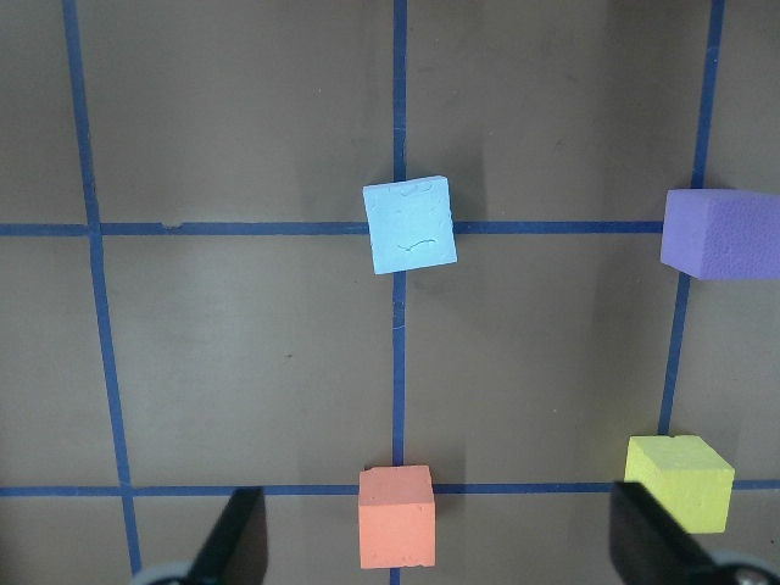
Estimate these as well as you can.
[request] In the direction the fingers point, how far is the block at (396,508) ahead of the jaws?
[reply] Approximately 28.3 centimetres
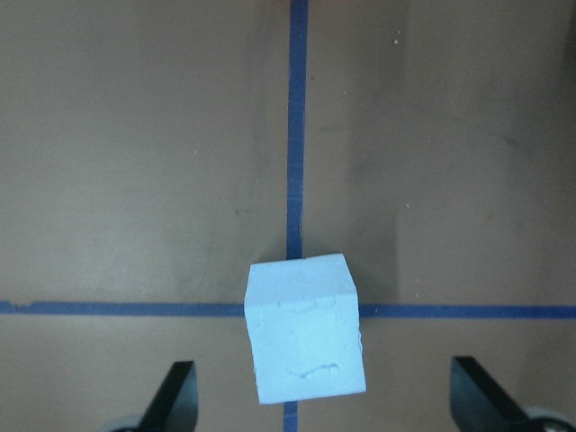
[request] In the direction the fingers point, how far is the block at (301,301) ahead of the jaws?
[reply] Approximately 5.8 centimetres
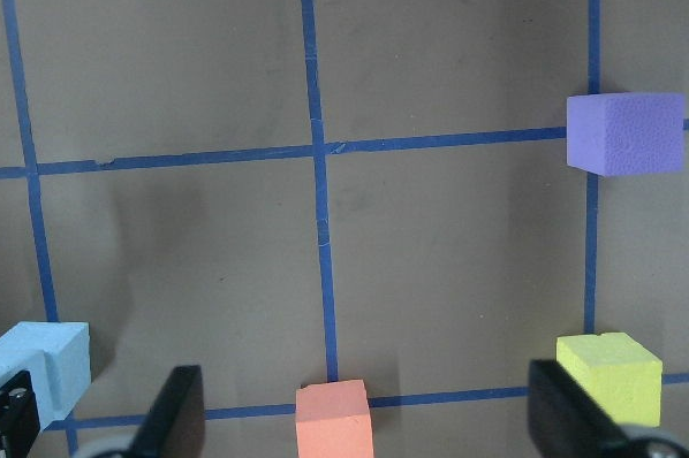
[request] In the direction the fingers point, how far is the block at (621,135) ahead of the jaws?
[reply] Approximately 25.0 centimetres
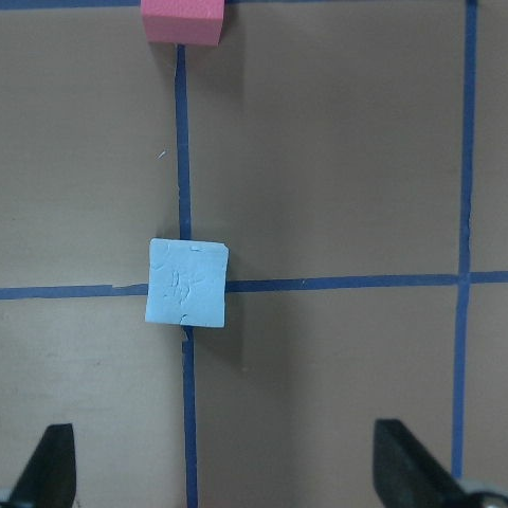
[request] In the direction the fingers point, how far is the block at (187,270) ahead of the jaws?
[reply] Approximately 20.5 centimetres
